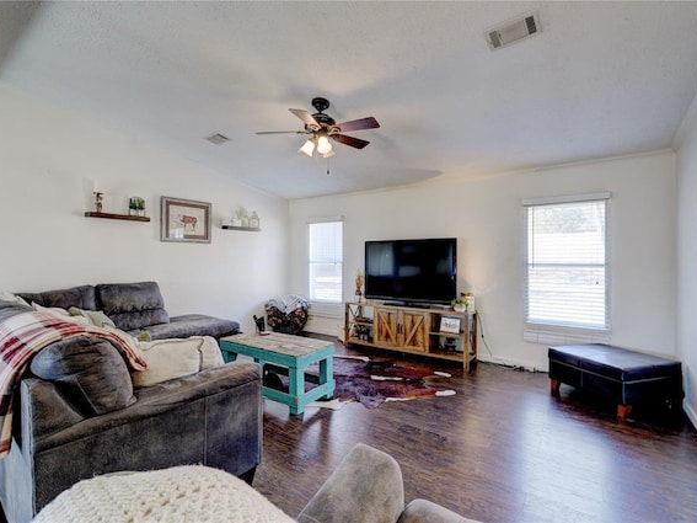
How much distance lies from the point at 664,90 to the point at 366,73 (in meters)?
2.18

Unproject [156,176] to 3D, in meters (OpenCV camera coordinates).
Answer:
(-2.56, -1.13, 4.62)

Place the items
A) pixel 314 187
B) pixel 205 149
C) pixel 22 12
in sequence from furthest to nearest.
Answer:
pixel 314 187 > pixel 205 149 > pixel 22 12

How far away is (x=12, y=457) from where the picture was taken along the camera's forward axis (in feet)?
4.90

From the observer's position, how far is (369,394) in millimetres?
3359

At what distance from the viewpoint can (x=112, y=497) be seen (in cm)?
50

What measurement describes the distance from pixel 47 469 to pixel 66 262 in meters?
3.41

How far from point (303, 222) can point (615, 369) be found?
188 inches

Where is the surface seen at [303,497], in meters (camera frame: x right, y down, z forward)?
(-0.25, 1.31, 1.93)

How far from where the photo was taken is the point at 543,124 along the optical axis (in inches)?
124

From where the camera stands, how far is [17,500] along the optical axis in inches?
57.1

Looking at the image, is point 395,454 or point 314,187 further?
point 314,187

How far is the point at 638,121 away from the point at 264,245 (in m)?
5.04

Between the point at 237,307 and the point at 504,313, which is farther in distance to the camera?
the point at 237,307

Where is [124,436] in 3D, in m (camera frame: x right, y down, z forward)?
(-0.94, 0.74, 1.46)

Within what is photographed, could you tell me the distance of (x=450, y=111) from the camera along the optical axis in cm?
307

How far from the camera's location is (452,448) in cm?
244

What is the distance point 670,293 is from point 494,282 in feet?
5.35

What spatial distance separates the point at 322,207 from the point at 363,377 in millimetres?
3127

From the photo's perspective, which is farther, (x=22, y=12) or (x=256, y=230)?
(x=256, y=230)

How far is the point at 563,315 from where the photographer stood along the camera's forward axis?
3955 mm

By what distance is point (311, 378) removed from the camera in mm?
3398

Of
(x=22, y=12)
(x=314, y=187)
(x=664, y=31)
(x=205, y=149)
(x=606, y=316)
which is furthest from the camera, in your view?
(x=314, y=187)
